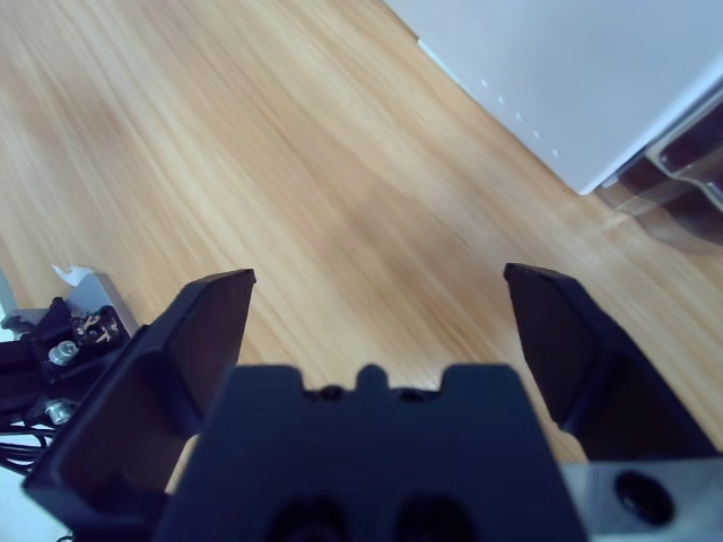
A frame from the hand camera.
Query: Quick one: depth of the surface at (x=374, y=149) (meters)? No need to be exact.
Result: ~0.20 m
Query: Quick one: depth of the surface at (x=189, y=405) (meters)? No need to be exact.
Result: ~0.08 m
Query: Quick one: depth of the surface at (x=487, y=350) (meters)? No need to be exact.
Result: ~0.18 m
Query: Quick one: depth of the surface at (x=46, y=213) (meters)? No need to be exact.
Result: ~0.29 m
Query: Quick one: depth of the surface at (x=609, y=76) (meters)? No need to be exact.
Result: ~0.09 m
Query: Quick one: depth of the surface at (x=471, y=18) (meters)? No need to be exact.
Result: ~0.13 m
